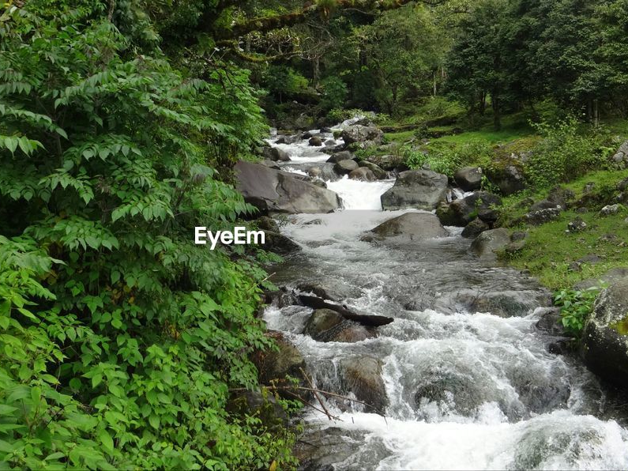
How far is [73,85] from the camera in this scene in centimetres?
500

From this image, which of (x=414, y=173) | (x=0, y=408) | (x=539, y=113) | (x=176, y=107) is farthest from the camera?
(x=539, y=113)

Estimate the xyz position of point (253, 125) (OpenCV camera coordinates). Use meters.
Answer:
(-0.98, -1.79, 8.71)

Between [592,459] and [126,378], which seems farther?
[592,459]

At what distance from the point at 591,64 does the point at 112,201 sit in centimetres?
1740

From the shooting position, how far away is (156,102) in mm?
5440

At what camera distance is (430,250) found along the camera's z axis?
15197mm

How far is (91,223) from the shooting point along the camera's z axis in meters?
4.77

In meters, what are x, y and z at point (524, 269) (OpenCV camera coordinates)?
(5.03, 0.82, 12.58)

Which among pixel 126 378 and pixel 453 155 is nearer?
pixel 126 378

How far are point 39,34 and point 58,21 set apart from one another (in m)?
0.53

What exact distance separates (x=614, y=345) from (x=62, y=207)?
7395 millimetres

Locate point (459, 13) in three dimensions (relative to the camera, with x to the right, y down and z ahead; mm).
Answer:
(9596, -14610, 34953)

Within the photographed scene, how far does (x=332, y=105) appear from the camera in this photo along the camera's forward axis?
41226 mm

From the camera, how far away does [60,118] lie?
16.9 ft

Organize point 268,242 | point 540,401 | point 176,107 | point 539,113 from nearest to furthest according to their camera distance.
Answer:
point 176,107, point 540,401, point 268,242, point 539,113

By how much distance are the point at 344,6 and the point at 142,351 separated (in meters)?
8.28

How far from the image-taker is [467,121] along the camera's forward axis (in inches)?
1293

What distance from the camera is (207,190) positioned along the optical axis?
547 cm

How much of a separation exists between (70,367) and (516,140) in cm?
2418

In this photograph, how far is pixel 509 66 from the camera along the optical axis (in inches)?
1116

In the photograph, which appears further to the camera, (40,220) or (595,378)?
(595,378)

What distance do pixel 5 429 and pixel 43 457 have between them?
37 cm
